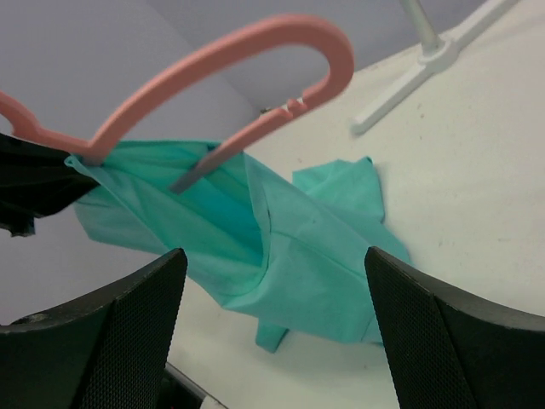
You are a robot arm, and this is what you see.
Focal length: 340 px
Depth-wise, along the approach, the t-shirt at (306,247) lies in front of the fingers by 8.9cm.
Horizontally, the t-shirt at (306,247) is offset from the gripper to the right.
